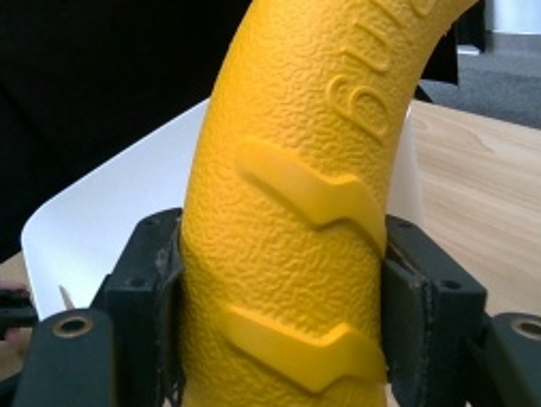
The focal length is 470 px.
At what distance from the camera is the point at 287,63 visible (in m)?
0.082

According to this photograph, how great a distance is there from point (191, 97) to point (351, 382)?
151.8 cm

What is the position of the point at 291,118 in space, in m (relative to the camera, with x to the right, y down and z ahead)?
(0.003, -0.014, 0.080)

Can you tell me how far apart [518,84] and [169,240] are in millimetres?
1722

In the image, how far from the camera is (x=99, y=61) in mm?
1301

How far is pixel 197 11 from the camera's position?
1433 mm

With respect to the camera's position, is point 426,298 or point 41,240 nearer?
point 426,298

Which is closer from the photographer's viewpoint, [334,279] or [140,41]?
[334,279]

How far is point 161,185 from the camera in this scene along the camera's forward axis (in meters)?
0.408

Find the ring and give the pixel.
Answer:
(296, 245)

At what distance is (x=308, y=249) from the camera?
0.259 ft

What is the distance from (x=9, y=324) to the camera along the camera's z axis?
409 millimetres

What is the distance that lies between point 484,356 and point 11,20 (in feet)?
4.459

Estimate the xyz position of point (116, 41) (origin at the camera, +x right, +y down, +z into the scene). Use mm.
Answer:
(-442, -462, 1311)

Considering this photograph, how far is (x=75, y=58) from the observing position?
1.260 m

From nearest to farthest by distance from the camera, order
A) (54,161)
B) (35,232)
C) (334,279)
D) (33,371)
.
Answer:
(33,371) < (334,279) < (35,232) < (54,161)

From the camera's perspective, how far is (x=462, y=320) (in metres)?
0.076

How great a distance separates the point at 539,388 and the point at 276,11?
0.072 meters
